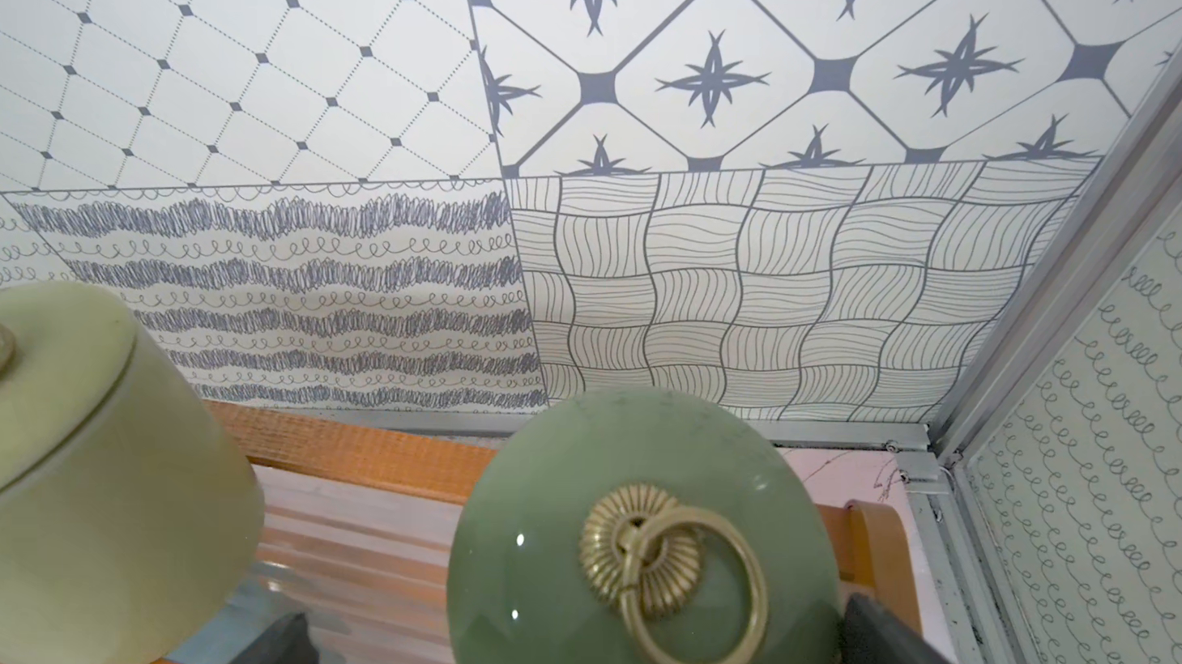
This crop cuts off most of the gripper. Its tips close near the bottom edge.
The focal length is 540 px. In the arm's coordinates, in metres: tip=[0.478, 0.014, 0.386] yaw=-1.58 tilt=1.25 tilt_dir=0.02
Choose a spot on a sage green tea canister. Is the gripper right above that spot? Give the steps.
Sage green tea canister: pixel (33, 495)
Spot straight below the gripper: (577, 639)
Gap right in the image ≈ -0.123 m
Gap up in the image ≈ 0.029 m
Image right, in the arm's axes = (cos(yaw), sin(yaw)) = (cos(-1.58), sin(-1.58)) = (-0.009, -1.000)
Image up, in the arm's axes = (-sin(yaw), cos(yaw)) = (1.000, -0.009)
Move = gap right × image right + gap up × image up = -0.123 × (-0.009, -1.000) + 0.029 × (1.000, -0.009) = (0.030, 0.123) m
New position = tip + move = (0.478, 0.014) + (0.030, 0.123) = (0.508, 0.137) m
Distance to move = √(0.030² + 0.123²) = 0.127 m
Lined up (within 0.02 m)? 0.127 ≥ 0.02, so no
